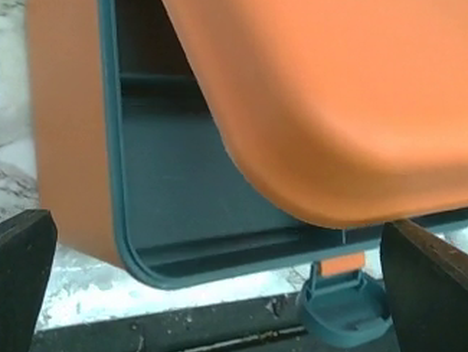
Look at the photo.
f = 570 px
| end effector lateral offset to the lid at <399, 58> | Right by 4.8 cm |
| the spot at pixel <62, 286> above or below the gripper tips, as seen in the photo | Below |
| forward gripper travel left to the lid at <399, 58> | 2.9 cm |
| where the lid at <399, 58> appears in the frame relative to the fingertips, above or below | Above |
